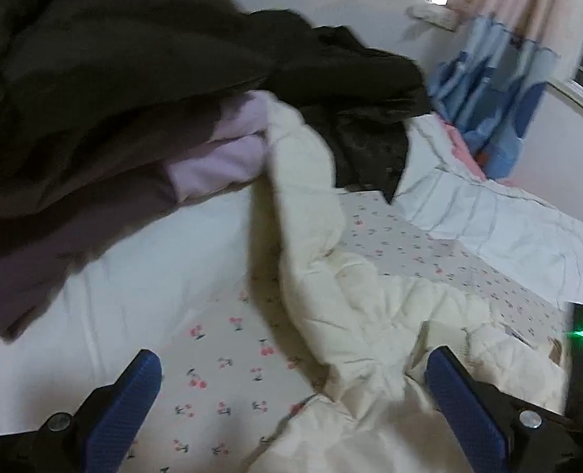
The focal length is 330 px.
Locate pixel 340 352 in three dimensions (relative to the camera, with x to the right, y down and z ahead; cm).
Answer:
(4.0, 9.4, 25.3)

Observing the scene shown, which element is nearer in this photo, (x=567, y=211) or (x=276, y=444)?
(x=276, y=444)

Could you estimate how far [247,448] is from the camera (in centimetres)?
20.9

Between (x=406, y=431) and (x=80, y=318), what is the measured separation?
258 mm

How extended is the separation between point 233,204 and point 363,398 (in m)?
0.22

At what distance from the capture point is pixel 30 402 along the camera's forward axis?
0.420 feet

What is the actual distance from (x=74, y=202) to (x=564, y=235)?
3.351ft

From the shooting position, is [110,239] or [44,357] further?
[110,239]

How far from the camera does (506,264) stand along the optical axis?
561mm

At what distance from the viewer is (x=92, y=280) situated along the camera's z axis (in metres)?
0.19

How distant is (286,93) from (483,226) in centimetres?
48.7

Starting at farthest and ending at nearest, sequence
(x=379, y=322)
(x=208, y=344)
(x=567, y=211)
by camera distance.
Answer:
(x=567, y=211) > (x=379, y=322) > (x=208, y=344)

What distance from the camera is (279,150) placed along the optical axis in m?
0.34

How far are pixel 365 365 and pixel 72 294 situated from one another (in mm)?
231

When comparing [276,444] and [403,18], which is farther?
[403,18]

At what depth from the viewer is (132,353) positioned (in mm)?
200

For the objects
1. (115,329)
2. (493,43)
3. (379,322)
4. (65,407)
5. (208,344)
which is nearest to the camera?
(65,407)

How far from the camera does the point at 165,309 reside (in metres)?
0.24

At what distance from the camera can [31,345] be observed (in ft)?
0.47

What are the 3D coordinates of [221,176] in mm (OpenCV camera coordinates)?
(-68, -59, 313)

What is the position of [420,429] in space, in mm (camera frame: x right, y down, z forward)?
(107, 157, 222)

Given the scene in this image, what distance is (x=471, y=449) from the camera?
0.07 m

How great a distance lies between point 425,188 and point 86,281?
66.3 centimetres
